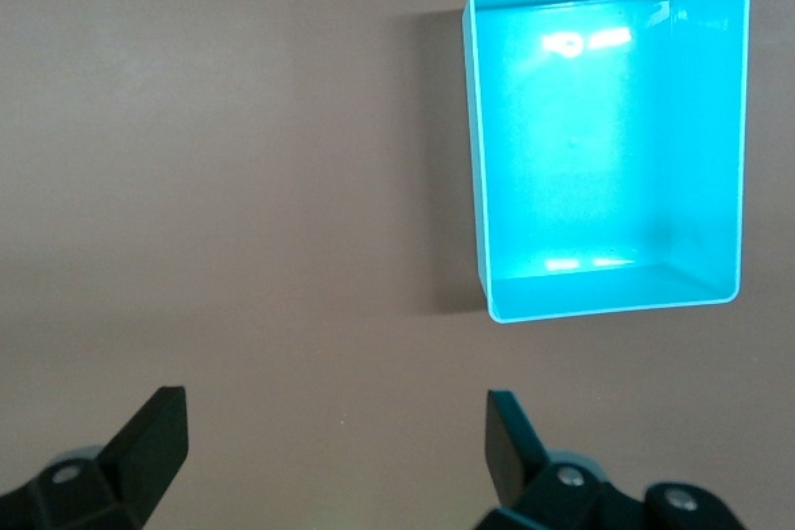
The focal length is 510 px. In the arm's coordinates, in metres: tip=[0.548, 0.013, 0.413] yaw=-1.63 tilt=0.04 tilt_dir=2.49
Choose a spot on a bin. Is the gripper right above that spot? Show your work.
Bin: pixel (478, 160)
Going straight down, the gripper lands at: (371, 212)
Gap right in the image: about 0.106 m
Gap up in the image: about 0.060 m
Image right, in the arm's axes = (cos(yaw), sin(yaw)) = (cos(-1.63), sin(-1.63)) = (-0.059, -0.998)
Image up, in the arm's axes = (-sin(yaw), cos(yaw)) = (0.998, -0.059)
Move = gap right * image right + gap up * image up = 0.106 * (-0.059, -0.998) + 0.060 * (0.998, -0.059) = (0.054, -0.109) m
Target = tip + move = (0.548, 0.013) + (0.054, -0.109) = (0.602, -0.096) m
Distance to move = sqrt(0.054^2 + (-0.109)^2) = 0.122 m
Lined up (within 0.02 m)? 0.122 >= 0.02, so no
